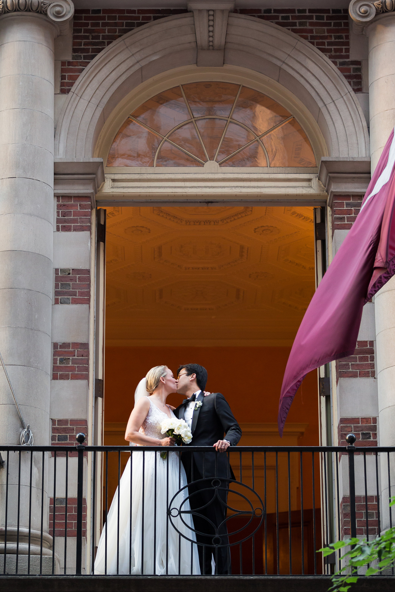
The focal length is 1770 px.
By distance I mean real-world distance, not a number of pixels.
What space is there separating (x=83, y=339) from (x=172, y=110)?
350 centimetres

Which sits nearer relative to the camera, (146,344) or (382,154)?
(382,154)

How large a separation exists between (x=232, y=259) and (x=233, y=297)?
247cm

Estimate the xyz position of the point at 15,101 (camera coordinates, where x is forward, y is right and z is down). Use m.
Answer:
(17.83, -1.84, -1.96)

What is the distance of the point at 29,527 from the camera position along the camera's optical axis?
13557 mm

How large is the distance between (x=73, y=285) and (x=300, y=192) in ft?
9.29

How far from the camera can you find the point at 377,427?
664 inches

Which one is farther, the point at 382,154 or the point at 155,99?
the point at 155,99

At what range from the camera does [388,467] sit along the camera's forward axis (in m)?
15.8

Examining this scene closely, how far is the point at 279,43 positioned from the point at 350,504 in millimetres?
6555

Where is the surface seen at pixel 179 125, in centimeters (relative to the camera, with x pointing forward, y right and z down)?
(1942, -19, -187)

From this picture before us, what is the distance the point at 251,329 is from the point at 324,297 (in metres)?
17.4

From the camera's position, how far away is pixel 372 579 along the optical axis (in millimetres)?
13323

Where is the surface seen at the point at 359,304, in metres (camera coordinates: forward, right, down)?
(12.29, 1.13, 0.06)

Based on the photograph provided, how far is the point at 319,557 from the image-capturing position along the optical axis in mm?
24727

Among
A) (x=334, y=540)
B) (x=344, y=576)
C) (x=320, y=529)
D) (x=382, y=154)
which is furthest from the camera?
(x=320, y=529)

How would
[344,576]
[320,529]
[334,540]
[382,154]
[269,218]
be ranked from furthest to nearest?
[320,529]
[269,218]
[334,540]
[382,154]
[344,576]

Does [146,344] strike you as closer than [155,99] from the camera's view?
No

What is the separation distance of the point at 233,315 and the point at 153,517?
50.7ft

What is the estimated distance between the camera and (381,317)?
16910mm

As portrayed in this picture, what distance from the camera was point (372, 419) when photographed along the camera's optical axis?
16.9 m

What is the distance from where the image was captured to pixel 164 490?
14.8 metres

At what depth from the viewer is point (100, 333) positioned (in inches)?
710
